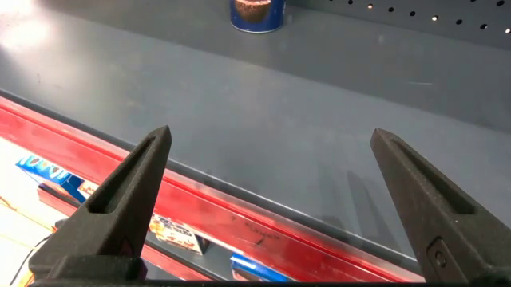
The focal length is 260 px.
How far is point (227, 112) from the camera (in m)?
0.237
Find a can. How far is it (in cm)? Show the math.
Pixel: (256, 14)
Edge pixels: (231, 16), (283, 16)
Span in the image = 283 - 231 = 52 px
True span ~ 6.6 cm
Depth = focal length * true span / span in the image = 260 * 6.6 / 52 = 33.0 cm
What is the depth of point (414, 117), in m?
0.237
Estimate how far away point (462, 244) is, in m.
0.068
